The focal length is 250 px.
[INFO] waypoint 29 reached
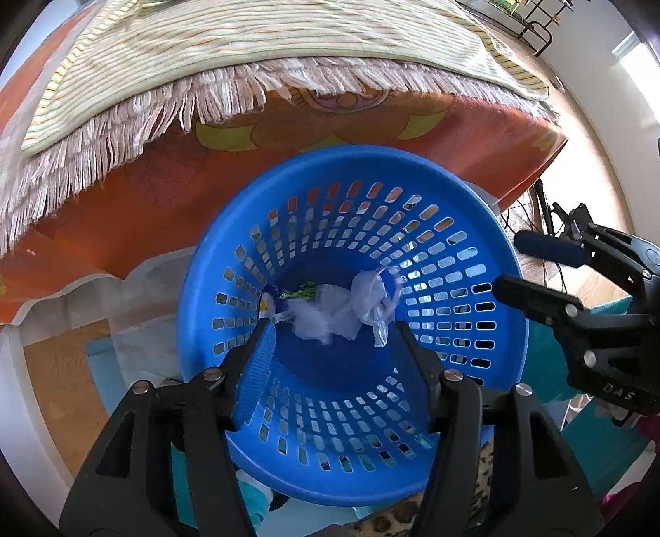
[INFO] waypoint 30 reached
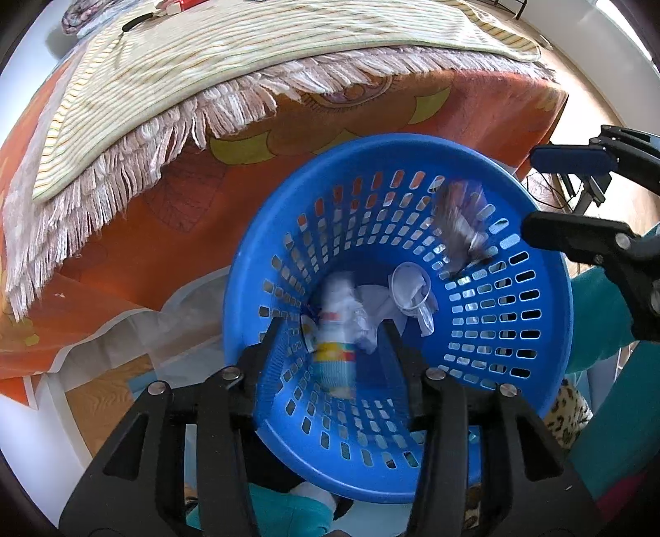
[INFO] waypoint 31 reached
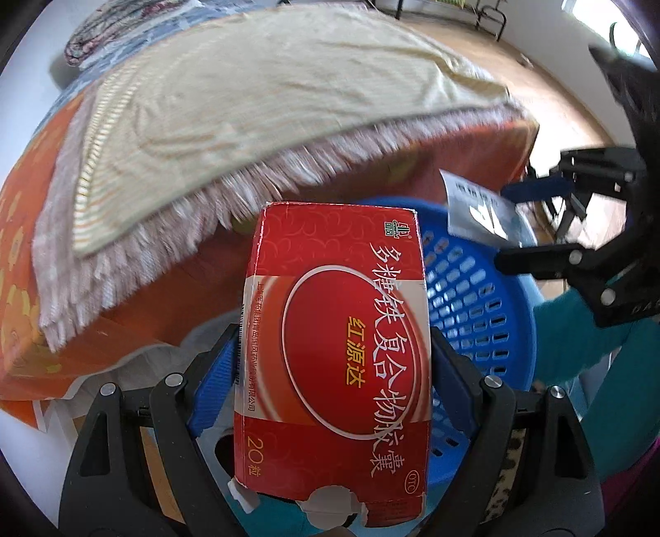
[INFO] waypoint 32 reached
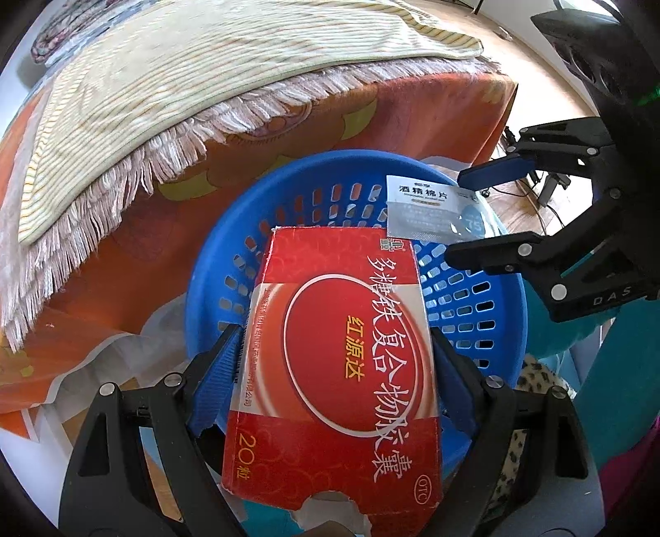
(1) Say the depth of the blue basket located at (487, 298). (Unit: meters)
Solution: 0.199
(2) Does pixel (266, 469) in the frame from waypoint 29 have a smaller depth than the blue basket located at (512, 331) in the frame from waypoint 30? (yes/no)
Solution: yes
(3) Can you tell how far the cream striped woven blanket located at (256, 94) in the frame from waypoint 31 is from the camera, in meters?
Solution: 0.188
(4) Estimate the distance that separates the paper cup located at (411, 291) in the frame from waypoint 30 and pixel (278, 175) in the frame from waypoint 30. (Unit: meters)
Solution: 0.253
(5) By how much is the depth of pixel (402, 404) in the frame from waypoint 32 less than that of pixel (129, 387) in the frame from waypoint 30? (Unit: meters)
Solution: 0.254
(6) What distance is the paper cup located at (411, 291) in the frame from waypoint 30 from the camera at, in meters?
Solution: 0.340
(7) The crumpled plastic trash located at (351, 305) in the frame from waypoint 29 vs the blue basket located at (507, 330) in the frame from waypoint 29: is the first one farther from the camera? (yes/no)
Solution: yes
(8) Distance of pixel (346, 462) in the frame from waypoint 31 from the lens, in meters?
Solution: 0.073
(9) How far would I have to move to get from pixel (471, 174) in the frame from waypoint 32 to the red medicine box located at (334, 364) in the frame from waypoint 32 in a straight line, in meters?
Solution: 0.150
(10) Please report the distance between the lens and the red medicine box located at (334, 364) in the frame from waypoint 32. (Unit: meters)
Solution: 0.091
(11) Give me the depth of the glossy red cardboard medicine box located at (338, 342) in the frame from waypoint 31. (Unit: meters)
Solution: 0.095
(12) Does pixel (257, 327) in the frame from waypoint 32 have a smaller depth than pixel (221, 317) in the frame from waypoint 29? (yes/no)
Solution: yes
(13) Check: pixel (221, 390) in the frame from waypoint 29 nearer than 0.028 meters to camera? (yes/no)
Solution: no
